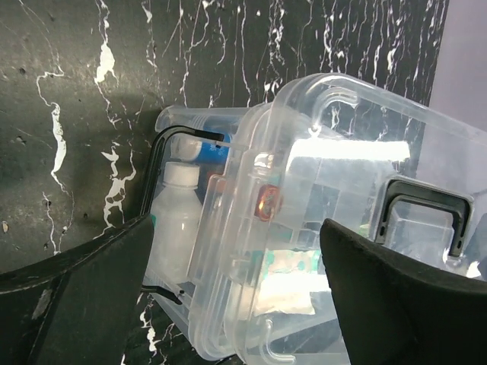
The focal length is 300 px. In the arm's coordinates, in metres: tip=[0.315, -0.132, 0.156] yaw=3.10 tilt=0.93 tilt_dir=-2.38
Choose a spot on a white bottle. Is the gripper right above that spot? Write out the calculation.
White bottle: at (176, 208)
Spot straight below the gripper: (217, 215)
Error right in the image ≈ 0.023 m, ignoring height (the point only appears left of the landing spot because of the viewpoint)
Error up in the image ≈ -0.023 m, ignoring height (the point only appears above the landing spot because of the viewpoint)
Image right, in the arm's axes = (cos(yaw), sin(yaw)) = (cos(3.10), sin(3.10)) = (-0.999, 0.042)
Image up, in the arm's axes = (-sin(yaw), cos(yaw)) = (-0.042, -0.999)
Move = error right · image right + error up · image up = 0.023 · (-0.999, 0.042) + (-0.023) · (-0.042, -0.999) = (-0.022, 0.024) m
New position = tip + move = (0.315, -0.132) + (-0.022, 0.024) = (0.293, -0.108) m
Length of the move = √((-0.022)² + 0.024²) = 0.033 m
Lined up (within 0.02 m)? 0.033 ≥ 0.02, so no
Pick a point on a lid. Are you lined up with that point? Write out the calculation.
Lid: at (179, 174)
Spot straight below the gripper: (217, 215)
Error right in the image ≈ 0.031 m, ignoring height (the point only appears left of the landing spot because of the viewpoint)
Error up in the image ≈ 0.002 m
Image right, in the arm's axes = (cos(yaw), sin(yaw)) = (cos(3.10), sin(3.10)) = (-0.999, 0.042)
Image up, in the arm's axes = (-sin(yaw), cos(yaw)) = (-0.042, -0.999)
Move = error right · image right + error up · image up = 0.031 · (-0.999, 0.042) + 0.002 · (-0.042, -0.999) = (-0.031, -0.001) m
New position = tip + move = (0.315, -0.132) + (-0.031, -0.001) = (0.284, -0.133) m
Length of the move = √((-0.031)² + (-0.001)²) = 0.031 m
Lined up (within 0.02 m)? 0.031 ≥ 0.02, so no
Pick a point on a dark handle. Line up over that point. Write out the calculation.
Dark handle: at (409, 192)
Spot straight below the gripper: (217, 215)
Error right in the image ≈ 0.098 m
Error up in the image ≈ 0.007 m
Image right, in the arm's axes = (cos(yaw), sin(yaw)) = (cos(3.10), sin(3.10)) = (-0.999, 0.042)
Image up, in the arm's axes = (-sin(yaw), cos(yaw)) = (-0.042, -0.999)
Move = error right · image right + error up · image up = 0.098 · (-0.999, 0.042) + 0.007 · (-0.042, -0.999) = (-0.098, -0.003) m
New position = tip + move = (0.315, -0.132) + (-0.098, -0.003) = (0.217, -0.135) m
Length of the move = √((-0.098)² + (-0.003)²) = 0.098 m
Lined up before moving (within 0.02 m)? 0.098 ≥ 0.02, so no
